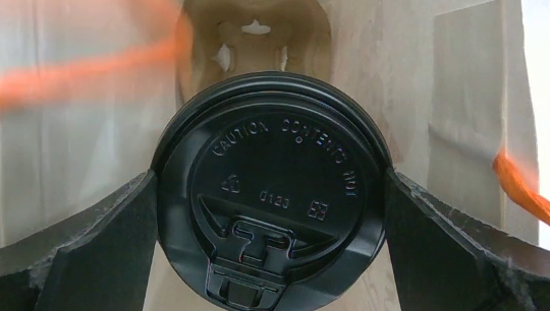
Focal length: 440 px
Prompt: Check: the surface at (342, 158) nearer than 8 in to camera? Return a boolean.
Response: true

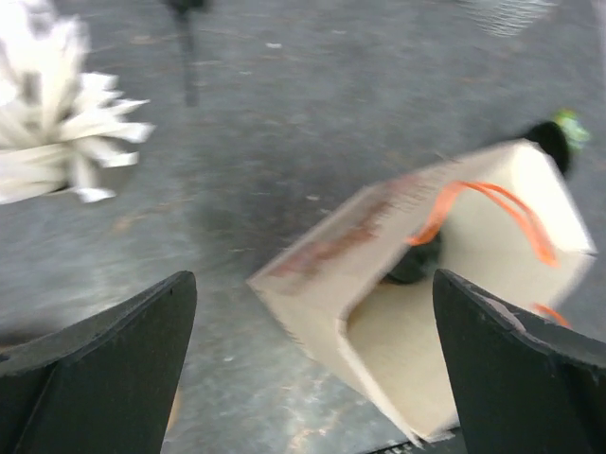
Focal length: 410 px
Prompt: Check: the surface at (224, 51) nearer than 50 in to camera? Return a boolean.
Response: true

